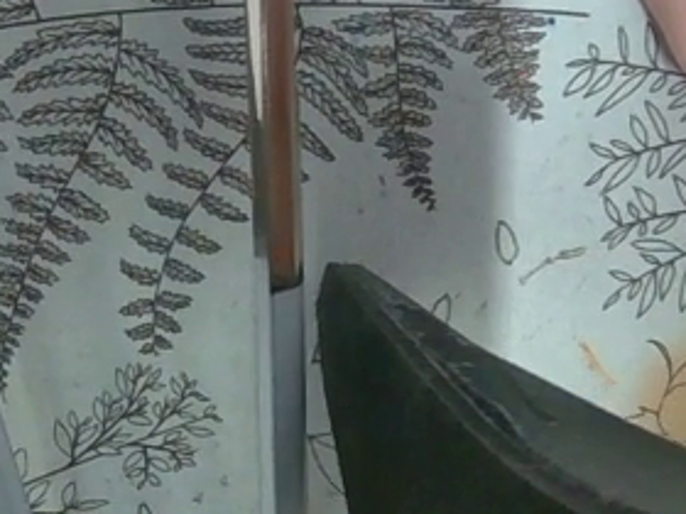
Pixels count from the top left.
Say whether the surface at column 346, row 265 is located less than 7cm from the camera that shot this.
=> no
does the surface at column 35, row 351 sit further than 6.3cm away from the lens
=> yes
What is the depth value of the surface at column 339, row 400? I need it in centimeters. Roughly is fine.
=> The camera is 15cm from the surface at column 339, row 400.
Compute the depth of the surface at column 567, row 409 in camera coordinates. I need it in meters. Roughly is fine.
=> It's roughly 0.10m from the lens.
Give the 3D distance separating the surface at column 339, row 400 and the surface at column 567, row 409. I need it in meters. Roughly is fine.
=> Just about 0.05m.
